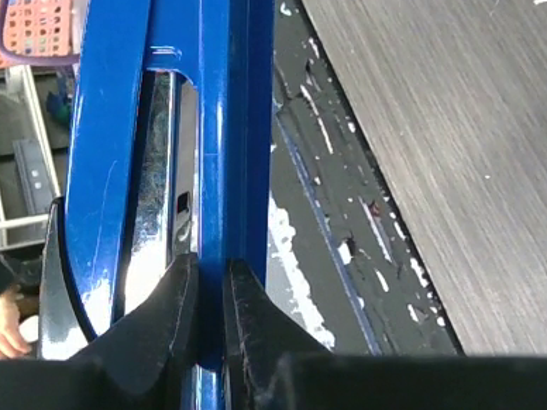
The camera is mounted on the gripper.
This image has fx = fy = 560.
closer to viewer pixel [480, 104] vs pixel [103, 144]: pixel [103, 144]
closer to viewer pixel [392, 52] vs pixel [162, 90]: pixel [162, 90]
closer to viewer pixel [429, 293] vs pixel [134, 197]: pixel [134, 197]
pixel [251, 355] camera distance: 3.1in
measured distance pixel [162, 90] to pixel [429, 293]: 7.6in
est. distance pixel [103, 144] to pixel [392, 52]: 7.1in
